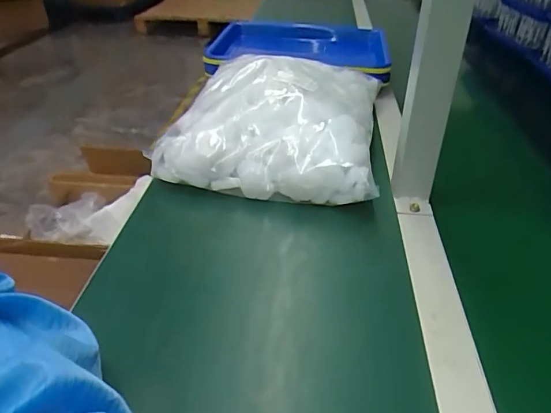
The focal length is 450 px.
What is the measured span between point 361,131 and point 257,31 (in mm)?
471

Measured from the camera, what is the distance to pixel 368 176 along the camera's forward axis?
19.25 inches

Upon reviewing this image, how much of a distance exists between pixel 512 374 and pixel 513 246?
0.19m

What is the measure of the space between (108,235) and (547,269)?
66.0 cm

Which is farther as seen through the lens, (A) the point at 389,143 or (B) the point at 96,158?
(B) the point at 96,158

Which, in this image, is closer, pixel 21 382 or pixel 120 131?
pixel 21 382

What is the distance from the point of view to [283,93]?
0.56 m

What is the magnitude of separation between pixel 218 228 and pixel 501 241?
0.35 meters

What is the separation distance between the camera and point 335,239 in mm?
457

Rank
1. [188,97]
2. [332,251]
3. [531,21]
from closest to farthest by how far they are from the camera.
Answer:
[332,251], [531,21], [188,97]

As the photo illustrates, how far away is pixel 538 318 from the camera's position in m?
0.59

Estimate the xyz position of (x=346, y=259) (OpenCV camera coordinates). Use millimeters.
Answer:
(70, 52, 444)

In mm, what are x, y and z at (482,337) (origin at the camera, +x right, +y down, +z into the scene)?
(285, 180, 623)

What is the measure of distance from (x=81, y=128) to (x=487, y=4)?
1.69 m

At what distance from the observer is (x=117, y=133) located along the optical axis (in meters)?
1.90

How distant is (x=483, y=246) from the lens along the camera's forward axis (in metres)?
0.57

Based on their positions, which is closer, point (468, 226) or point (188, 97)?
point (468, 226)

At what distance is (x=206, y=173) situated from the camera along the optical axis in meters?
0.52

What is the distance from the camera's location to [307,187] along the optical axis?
0.50 metres

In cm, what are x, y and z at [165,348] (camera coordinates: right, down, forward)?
(-10.0, 12.9, 41.2)

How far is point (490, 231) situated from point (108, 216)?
0.59 meters

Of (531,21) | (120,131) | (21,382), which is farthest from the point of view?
(120,131)

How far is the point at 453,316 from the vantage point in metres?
0.37
